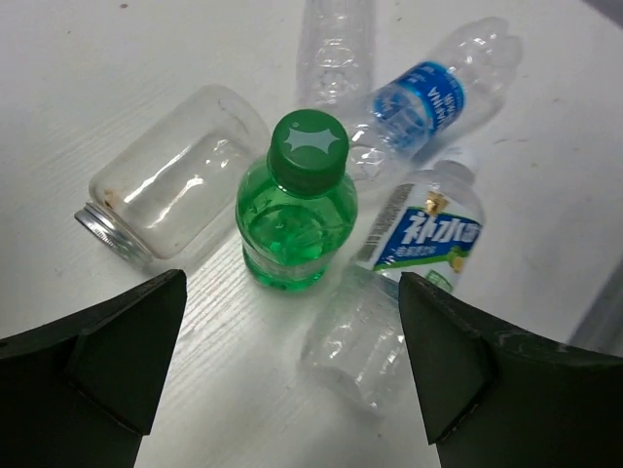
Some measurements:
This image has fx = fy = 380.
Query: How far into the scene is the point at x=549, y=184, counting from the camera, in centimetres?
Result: I'd estimate 34.2 cm.
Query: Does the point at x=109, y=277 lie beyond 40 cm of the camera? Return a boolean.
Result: False
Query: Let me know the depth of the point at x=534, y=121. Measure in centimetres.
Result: Approximately 36.5 cm.
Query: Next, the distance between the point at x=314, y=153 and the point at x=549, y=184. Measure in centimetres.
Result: I get 29.7 cm.
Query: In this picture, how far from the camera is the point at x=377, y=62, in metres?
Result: Its depth is about 0.365 m.
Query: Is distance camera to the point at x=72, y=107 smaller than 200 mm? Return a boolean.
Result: False
